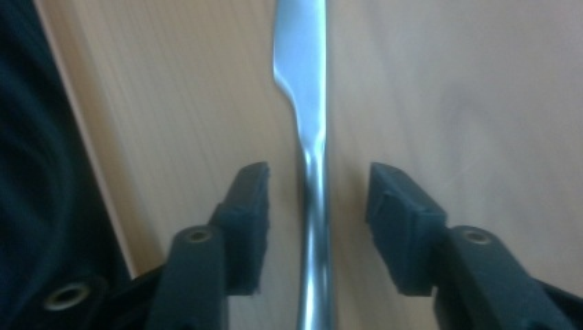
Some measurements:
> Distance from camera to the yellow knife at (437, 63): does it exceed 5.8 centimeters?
Not in view
> need distance the surface at (234, 252) to the knife at (307, 103)
Round it.
7 centimeters
> From this vantage point, how far off is the surface at (403, 107)? Round it.
12 centimeters
> Compute the depth of the surface at (572, 101) in camera coordinates. Round it.
12 centimeters
